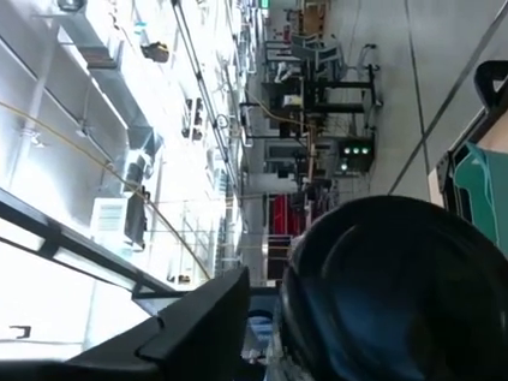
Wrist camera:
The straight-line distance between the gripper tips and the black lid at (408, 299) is 42 millimetres.
